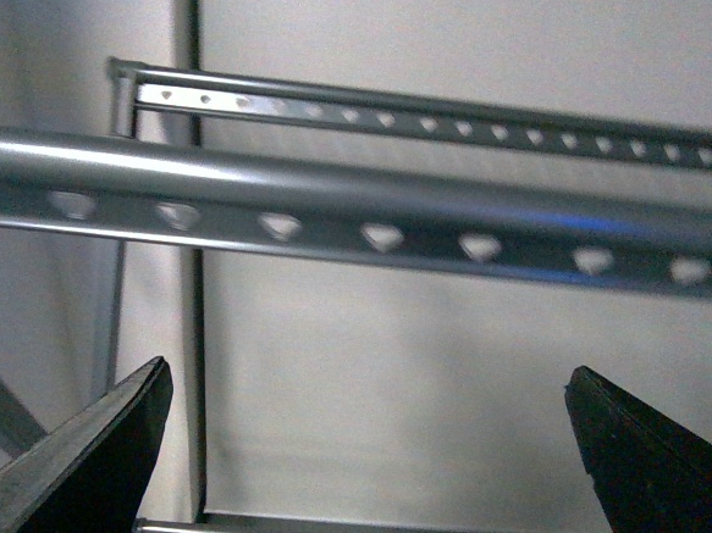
fingertips to the rail @ (334,201), forward component along the gripper's pointing direction only? Answer in meters.
The rail @ (334,201) is 0.158 m ahead.

What lateral correction lines the TCP up with the rail @ (334,201)? Answer in meters.
It comes to 0.003 m to the left.

